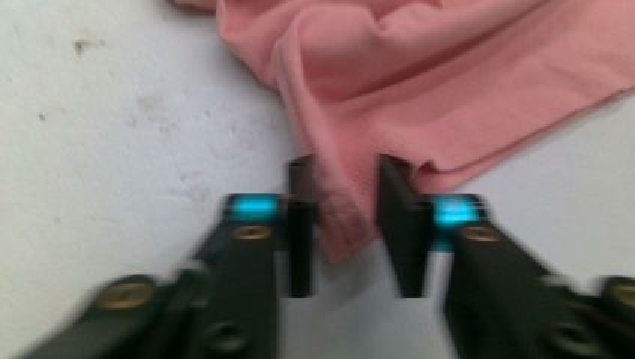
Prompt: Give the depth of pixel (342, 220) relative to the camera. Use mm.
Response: Approx. 99 mm

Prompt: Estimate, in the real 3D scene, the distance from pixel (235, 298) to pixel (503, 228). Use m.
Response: Approx. 0.108 m

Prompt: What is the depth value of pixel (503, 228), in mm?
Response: Approx. 122 mm

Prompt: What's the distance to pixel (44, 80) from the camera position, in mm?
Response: Approx. 139 mm

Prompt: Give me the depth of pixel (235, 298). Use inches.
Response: Approx. 2.1 in

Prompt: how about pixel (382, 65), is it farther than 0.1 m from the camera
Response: Yes

